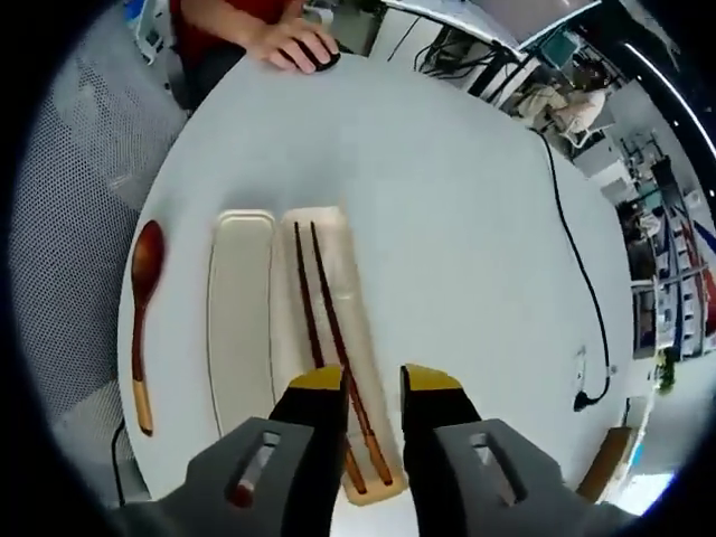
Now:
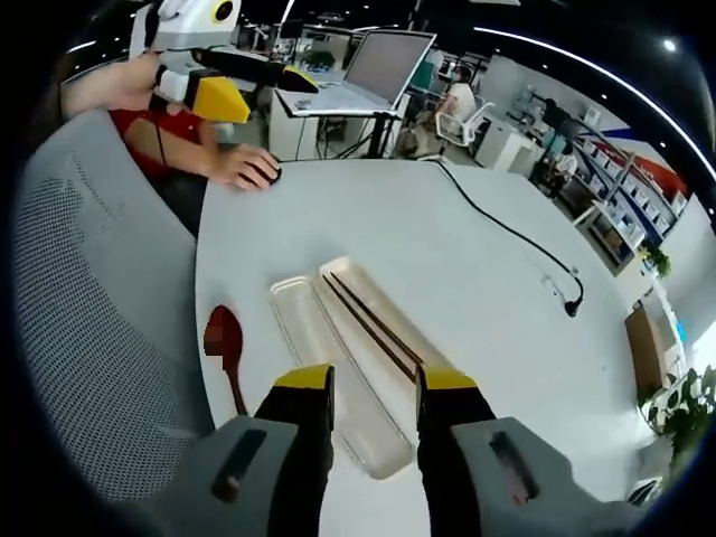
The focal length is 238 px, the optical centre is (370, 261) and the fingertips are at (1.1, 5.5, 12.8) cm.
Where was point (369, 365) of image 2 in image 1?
[286, 357]
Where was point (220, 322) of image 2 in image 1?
[147, 243]
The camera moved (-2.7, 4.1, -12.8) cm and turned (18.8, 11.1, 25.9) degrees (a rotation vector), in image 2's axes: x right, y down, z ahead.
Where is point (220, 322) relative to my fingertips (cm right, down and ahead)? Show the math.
Match in image 1: (147, 243)
Lens distortion: too large to triangulate
Depth by eye ≈ 20.6 cm
Right of the camera ≈ -15.6 cm
Down from the camera ≈ 6.4 cm
From the fingertips = (right, down, depth) - fingertips = (-15.6, 6.4, 20.6) - (1.1, 5.5, 12.8) = (-16.7, 0.9, 7.8) cm
Between the fingers? no
